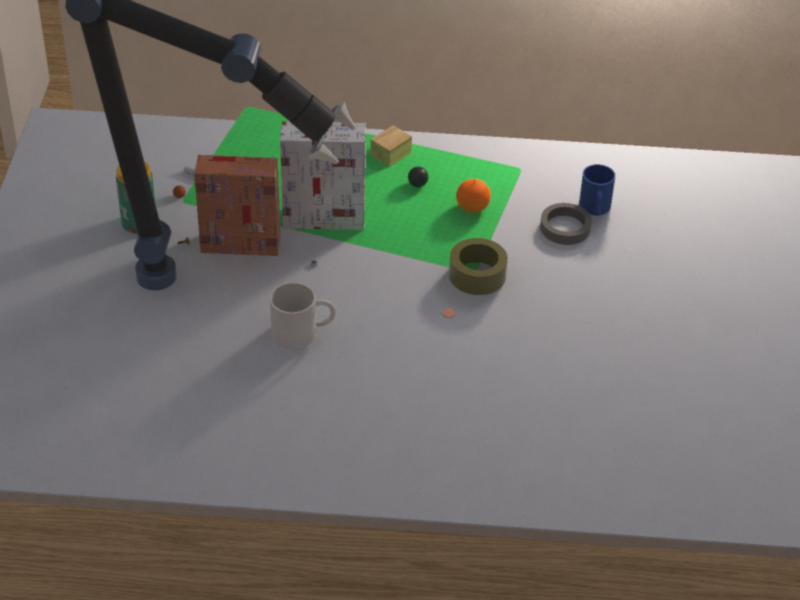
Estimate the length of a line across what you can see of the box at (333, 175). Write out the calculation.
True size ≈ 16.0 cm
Edge pixels: (281, 175), (364, 176)
Apparent size = √((364 − 281)² + (176 − 175)²) = 83 px
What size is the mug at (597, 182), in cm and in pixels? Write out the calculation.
True size ≈ 10.3 cm
Edge pixels: (593, 214), (600, 164)
Apparent size = √((600 − 593)² + (214 − 164)²) = 50 px
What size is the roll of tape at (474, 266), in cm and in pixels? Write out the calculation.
True size ≈ 10.8 cm
Edge pixels: (449, 266), (506, 266)
Apparent size = 506 − 449 = 57 px
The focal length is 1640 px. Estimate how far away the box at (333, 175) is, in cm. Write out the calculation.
Depth = focal length × true size / apparent size = 1640 × 16.0 / 83 = 316.1 cm
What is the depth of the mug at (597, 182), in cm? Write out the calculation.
Depth = focal length × true size / apparent size = 1640 × 10.3 / 50 = 337.8 cm
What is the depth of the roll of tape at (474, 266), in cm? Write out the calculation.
Depth = focal length × true size / apparent size = 1640 × 10.8 / 57 = 310.7 cm
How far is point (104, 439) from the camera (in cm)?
283.1
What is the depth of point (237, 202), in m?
3.093
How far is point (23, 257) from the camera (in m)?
3.164
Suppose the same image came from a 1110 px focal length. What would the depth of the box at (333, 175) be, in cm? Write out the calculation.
Depth = focal length × true size / apparent size = 1110 × 16.0 / 83 = 214.0 cm
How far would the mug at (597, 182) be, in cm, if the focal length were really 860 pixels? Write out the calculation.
Depth = focal length × true size / apparent size = 860 × 10.3 / 50 = 177.2 cm
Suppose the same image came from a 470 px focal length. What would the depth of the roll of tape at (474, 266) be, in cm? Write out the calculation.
Depth = focal length × true size / apparent size = 470 × 10.8 / 57 = 89.1 cm
